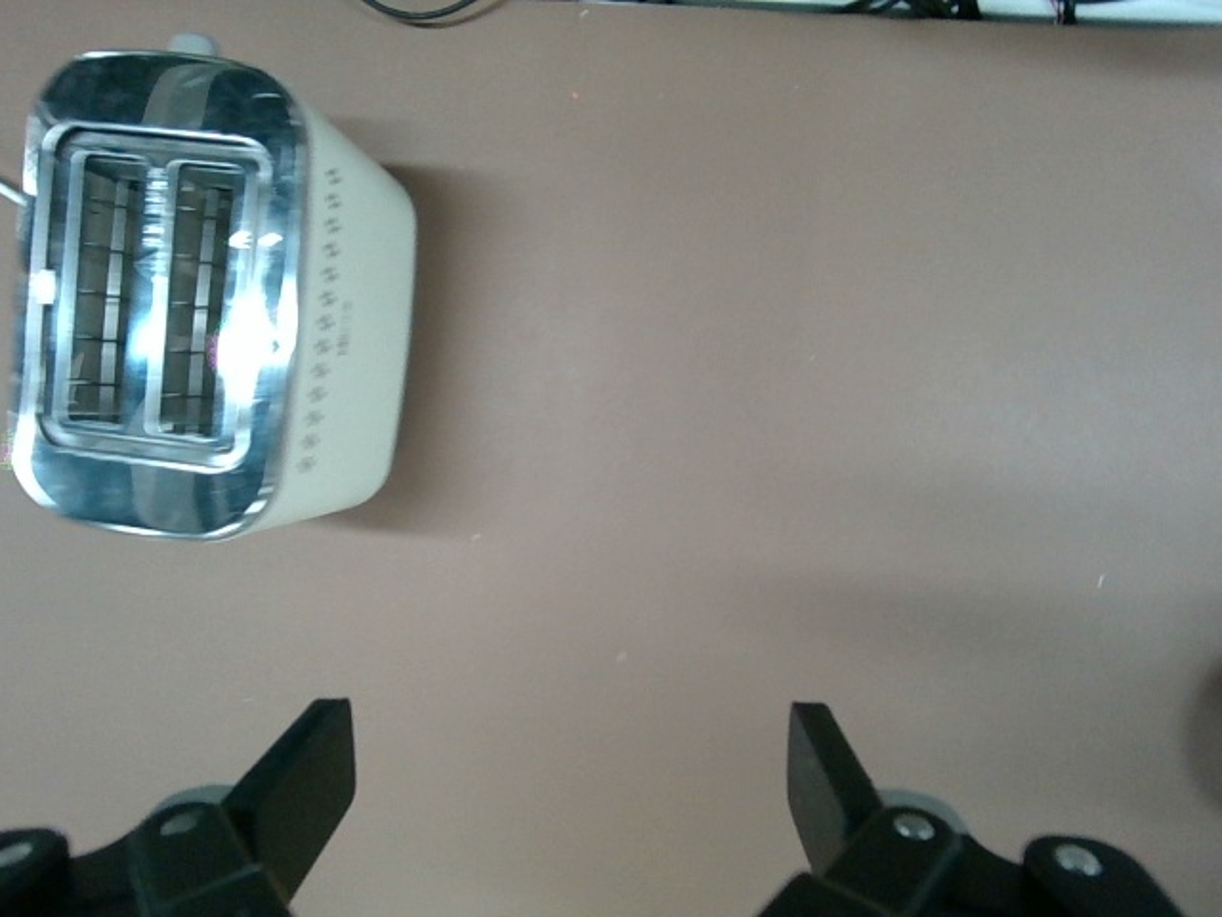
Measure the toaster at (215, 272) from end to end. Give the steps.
Real size ~ 24.4 cm
Endpoints: (199, 537), (228, 62)
Apparent size = sqrt((228 - 199)**2 + (537 - 62)**2) = 476 px
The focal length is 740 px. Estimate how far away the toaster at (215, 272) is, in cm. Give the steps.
Distance = focal length * real size / apparent size = 740 * 24.4 / 476 = 37.9 cm
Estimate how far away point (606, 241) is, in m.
0.531
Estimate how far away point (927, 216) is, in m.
0.512
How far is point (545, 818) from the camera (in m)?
0.559
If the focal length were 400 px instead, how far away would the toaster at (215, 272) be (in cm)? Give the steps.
Distance = focal length * real size / apparent size = 400 * 24.4 / 476 = 20.5 cm
